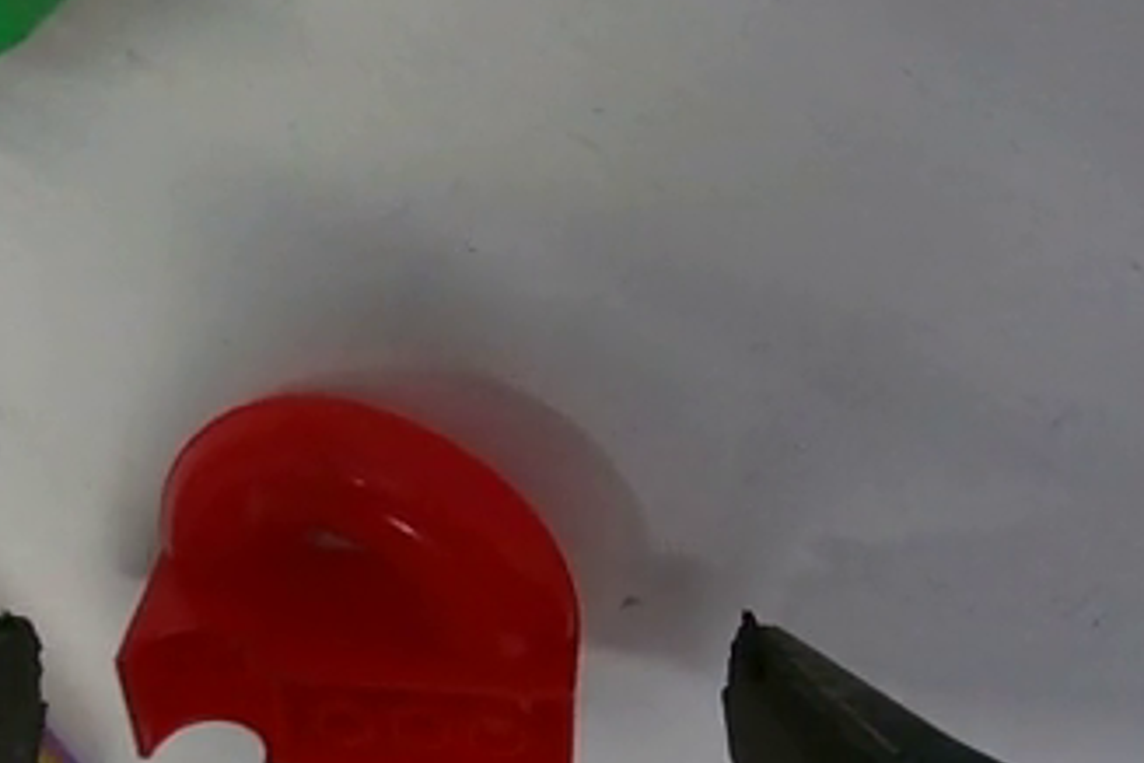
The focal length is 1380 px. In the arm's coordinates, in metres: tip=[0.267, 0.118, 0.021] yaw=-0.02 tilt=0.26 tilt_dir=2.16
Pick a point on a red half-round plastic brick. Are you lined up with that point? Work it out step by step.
Red half-round plastic brick: pixel (365, 579)
Spot straight below the gripper: (377, 652)
Error right in the picture ≈ -0.001 m
Error up in the picture ≈ 0.008 m
Picture right, in the arm's axes = (cos(yaw), sin(yaw)) = (cos(-0.02), sin(-0.02)) = (1.000, -0.020)
Picture up, in the arm's axes = (-sin(yaw), cos(yaw)) = (0.020, 1.000)
Move = error right * picture right + error up * picture up = -0.001 * (1.000, -0.020) + 0.008 * (0.020, 1.000) = (-0.001, 0.008) m
New position = tip + move = (0.267, 0.118) + (-0.001, 0.008) = (0.266, 0.126) m
Length of the move = sqrt((-0.001)^2 + 0.008^2) = 0.008 m
Lined up (within 0.02 m)? 0.008 < 0.02, so yes
